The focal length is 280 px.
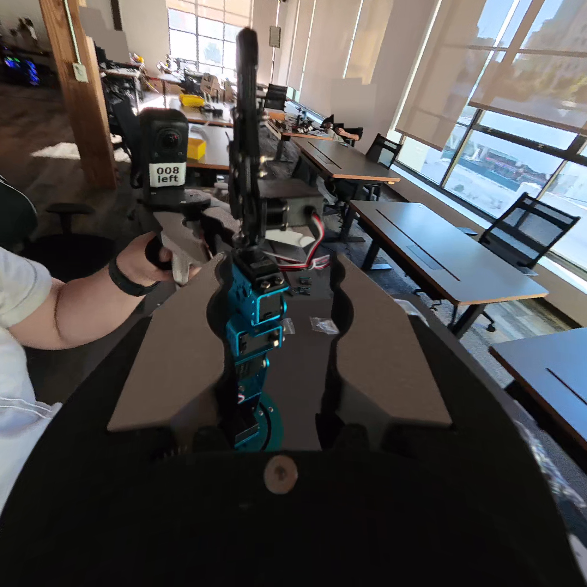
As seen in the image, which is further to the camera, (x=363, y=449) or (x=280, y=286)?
(x=280, y=286)

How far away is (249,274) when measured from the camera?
0.177m

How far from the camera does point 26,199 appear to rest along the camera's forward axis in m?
1.404

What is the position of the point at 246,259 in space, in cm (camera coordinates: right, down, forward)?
(-3.1, -2.3, 18.4)

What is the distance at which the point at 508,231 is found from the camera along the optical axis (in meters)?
2.281

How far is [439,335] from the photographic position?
0.680 metres

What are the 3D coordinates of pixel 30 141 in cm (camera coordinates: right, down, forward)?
(-353.5, -206.4, 359.6)

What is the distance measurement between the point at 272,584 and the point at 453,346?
72.6cm

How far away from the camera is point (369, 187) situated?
9.706ft

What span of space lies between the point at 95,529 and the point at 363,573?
41 millimetres

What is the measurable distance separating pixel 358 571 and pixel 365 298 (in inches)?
2.75

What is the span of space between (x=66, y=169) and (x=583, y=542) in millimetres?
4537

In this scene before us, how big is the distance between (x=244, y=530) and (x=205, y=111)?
4477 millimetres

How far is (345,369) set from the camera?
0.076 meters

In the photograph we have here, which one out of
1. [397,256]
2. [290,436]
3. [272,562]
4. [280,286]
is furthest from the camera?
[397,256]

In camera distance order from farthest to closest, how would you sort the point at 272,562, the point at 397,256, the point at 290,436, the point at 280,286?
the point at 397,256 > the point at 290,436 > the point at 280,286 > the point at 272,562

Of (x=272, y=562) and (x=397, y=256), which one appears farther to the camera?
(x=397, y=256)

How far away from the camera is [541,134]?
295.7cm

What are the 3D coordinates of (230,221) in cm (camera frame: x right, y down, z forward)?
(-6.3, -7.3, 27.6)

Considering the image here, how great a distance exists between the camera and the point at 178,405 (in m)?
0.066

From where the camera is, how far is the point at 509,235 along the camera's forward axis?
227.2cm

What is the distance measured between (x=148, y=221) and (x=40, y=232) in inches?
111.60

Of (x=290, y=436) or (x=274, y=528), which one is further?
(x=290, y=436)
